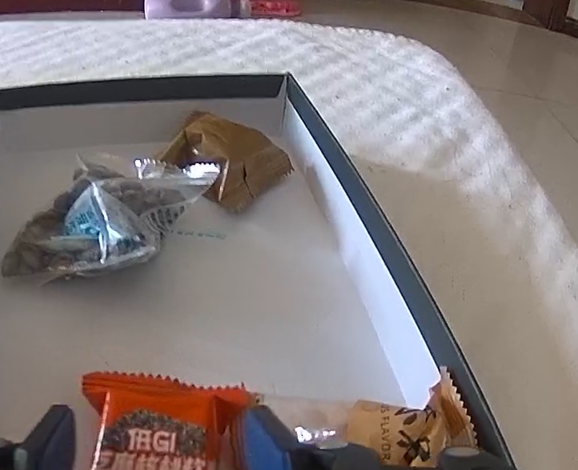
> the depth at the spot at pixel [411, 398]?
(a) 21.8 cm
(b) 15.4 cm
(a) 21.8 cm
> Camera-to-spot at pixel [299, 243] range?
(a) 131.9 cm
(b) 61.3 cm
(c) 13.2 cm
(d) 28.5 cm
(d) 28.5 cm
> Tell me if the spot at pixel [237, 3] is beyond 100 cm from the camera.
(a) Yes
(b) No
(a) Yes
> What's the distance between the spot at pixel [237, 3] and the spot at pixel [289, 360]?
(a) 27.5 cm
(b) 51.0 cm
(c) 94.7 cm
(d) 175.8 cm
(d) 175.8 cm
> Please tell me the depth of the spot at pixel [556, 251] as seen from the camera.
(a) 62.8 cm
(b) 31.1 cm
(b) 31.1 cm
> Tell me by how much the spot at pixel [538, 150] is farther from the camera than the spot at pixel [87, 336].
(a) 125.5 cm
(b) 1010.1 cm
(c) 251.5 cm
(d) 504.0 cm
(a) 125.5 cm
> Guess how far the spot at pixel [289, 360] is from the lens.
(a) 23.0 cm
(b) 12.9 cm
(a) 23.0 cm
